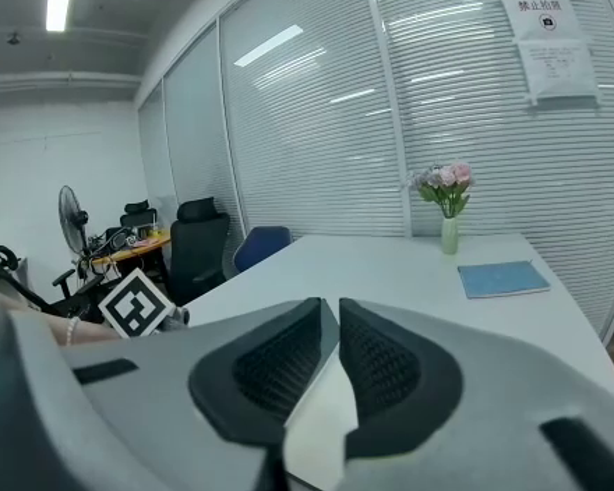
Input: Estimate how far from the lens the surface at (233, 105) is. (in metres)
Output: 1.147 metres
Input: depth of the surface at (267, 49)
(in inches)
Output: 34.0 inches
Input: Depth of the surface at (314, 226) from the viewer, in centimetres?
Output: 113.0 centimetres
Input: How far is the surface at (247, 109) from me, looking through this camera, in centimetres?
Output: 109.4 centimetres
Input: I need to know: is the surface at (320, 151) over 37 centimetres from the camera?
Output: yes
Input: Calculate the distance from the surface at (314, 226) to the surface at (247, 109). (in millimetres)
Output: 830 millimetres
